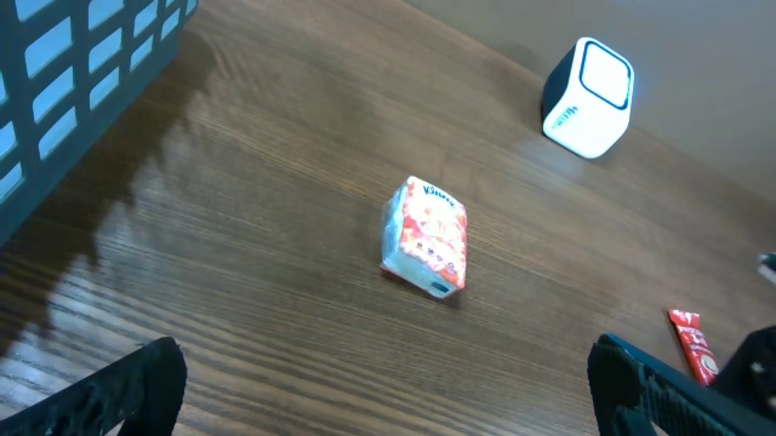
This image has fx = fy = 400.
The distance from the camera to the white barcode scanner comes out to 44.9 cm.
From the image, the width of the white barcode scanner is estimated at 11.0 cm.
